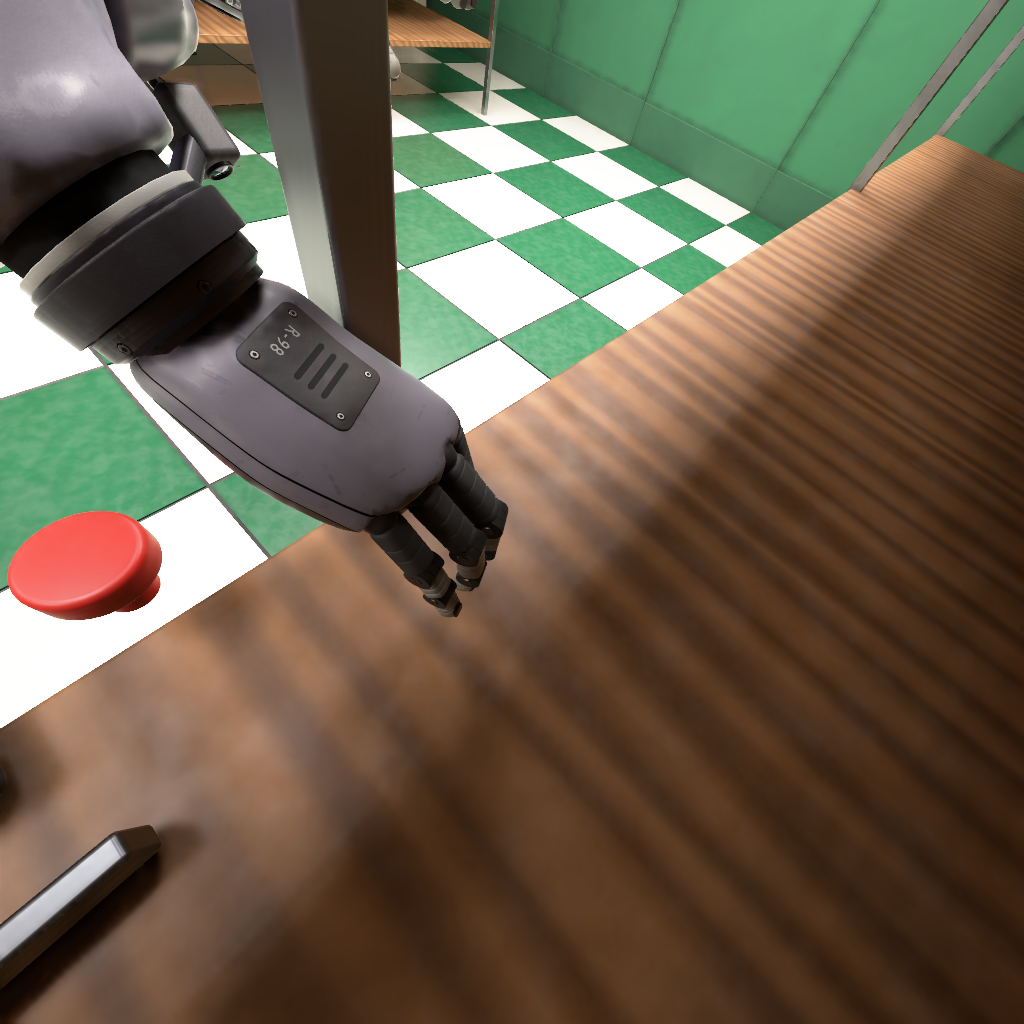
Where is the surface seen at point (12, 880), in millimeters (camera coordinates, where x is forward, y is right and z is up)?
(186, -226, -167)

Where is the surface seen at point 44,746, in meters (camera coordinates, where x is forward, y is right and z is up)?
(0.211, -0.241, -0.121)

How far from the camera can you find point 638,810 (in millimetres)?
248

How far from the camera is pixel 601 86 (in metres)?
3.385

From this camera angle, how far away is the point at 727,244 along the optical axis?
2.775 meters

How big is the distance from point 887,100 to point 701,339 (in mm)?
3627

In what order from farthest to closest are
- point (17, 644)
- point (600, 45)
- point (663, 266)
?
point (600, 45) > point (663, 266) > point (17, 644)

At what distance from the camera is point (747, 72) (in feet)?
9.246

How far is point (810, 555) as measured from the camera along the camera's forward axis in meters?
0.381

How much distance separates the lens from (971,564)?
16.43 inches

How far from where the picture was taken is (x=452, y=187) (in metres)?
2.421

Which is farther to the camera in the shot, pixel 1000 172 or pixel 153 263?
pixel 1000 172

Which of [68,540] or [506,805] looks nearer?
[68,540]

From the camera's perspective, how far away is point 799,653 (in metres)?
0.325

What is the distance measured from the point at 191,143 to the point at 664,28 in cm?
454.9

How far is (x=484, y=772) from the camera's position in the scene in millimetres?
242

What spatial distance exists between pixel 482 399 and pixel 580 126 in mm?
3521

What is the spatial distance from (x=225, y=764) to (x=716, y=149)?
14.585 ft

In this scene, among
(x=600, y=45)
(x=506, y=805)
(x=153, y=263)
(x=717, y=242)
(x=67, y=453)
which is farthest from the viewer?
(x=600, y=45)

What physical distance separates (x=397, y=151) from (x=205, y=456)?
2.463 m

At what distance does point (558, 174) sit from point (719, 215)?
1234mm

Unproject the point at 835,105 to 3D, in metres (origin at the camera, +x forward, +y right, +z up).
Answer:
(2.642, 2.084, 2.619)

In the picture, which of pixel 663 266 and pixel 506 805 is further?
pixel 663 266
